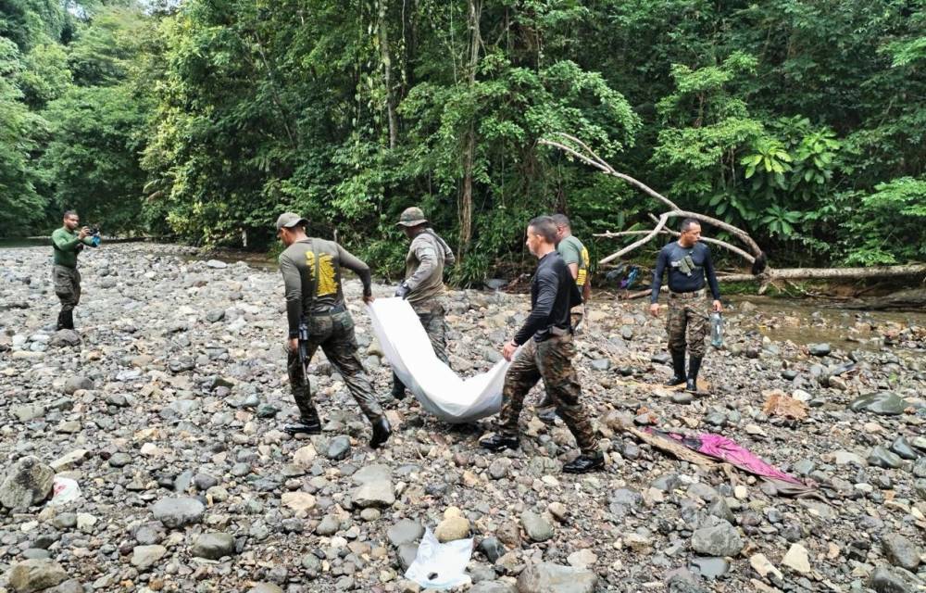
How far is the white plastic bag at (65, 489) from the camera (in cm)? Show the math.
Edge pixels: (52, 491), (81, 491)
True size ≈ 20.3 cm
Apparent size = 81 − 52 = 29 px
Focal length ≈ 560 px
Depth = focal length × true size ÷ apparent size = 560 × 20.3 ÷ 29 = 392.0 cm
